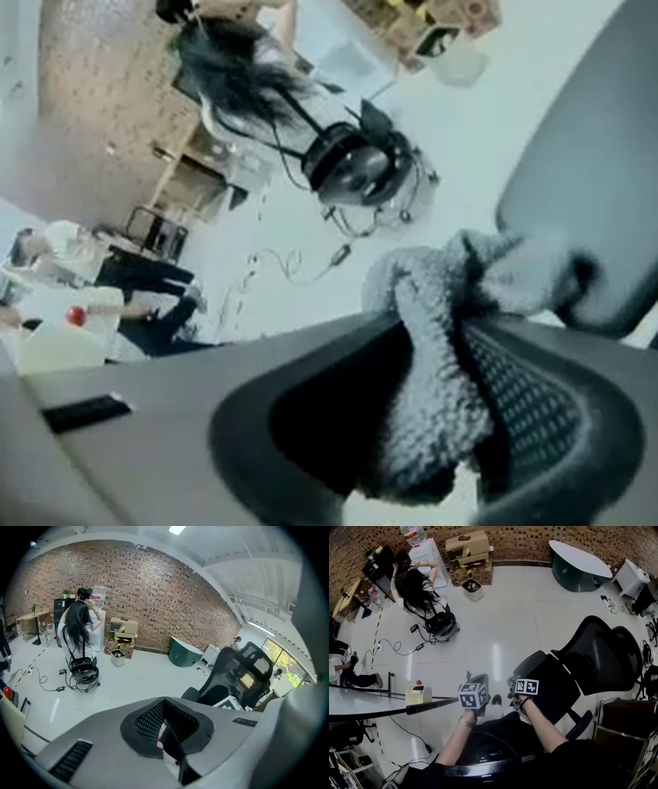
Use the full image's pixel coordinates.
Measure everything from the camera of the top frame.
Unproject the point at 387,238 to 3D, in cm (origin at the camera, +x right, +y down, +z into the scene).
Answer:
(26.1, -10.5, 147.7)

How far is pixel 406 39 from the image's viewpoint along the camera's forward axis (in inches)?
55.30

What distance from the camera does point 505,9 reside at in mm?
1135

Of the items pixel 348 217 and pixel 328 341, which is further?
pixel 348 217

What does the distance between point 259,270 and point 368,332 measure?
2.433 metres

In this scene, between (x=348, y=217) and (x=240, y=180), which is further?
(x=240, y=180)

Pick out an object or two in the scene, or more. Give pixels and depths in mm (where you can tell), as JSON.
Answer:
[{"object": "armrest", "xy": [654, 95]}, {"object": "grey knitted cloth", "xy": [443, 353], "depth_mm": 95}]

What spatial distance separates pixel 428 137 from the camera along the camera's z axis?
4.644 feet

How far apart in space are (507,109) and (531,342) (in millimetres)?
1337

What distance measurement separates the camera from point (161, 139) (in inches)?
134.07

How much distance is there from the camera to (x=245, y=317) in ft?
8.087

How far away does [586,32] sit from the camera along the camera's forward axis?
77.9 cm

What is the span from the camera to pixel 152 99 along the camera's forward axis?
2832 mm

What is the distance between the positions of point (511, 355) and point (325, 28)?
196.7 cm

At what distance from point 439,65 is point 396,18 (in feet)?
1.358

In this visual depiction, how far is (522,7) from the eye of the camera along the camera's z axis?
105.0 cm

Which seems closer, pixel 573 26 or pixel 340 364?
pixel 340 364

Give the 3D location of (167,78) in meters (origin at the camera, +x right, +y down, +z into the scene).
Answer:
(-1.507, -1.471, 2.540)
